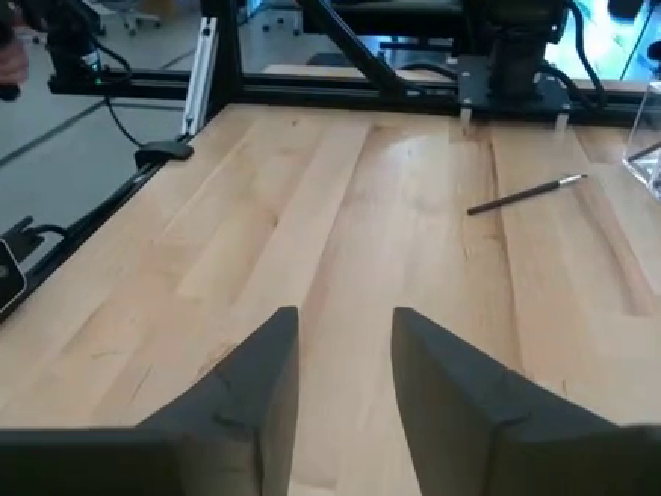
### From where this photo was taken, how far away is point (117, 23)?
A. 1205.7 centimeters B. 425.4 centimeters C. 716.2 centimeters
B. 425.4 centimeters

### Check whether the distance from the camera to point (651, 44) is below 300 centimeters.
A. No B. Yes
B. Yes

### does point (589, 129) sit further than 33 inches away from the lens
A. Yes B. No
B. No

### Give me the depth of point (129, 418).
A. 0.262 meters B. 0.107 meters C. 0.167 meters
A. 0.262 meters

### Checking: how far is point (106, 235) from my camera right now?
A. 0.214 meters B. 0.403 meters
B. 0.403 meters

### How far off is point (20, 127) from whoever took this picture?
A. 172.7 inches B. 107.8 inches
B. 107.8 inches

